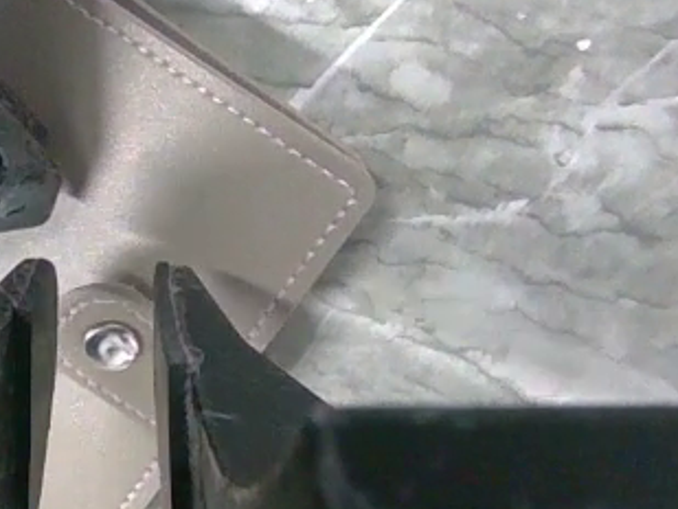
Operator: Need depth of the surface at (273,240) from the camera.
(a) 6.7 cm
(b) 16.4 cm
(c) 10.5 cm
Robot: b
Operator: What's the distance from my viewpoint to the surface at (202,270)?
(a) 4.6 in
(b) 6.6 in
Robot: b
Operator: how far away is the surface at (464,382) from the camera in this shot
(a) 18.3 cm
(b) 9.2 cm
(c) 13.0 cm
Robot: a
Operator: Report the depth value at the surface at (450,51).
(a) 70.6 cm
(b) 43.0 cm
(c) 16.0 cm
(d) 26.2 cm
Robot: c
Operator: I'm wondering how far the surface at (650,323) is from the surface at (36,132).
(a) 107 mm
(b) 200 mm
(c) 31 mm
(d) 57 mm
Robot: a
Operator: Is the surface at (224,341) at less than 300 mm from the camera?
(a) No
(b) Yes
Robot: b
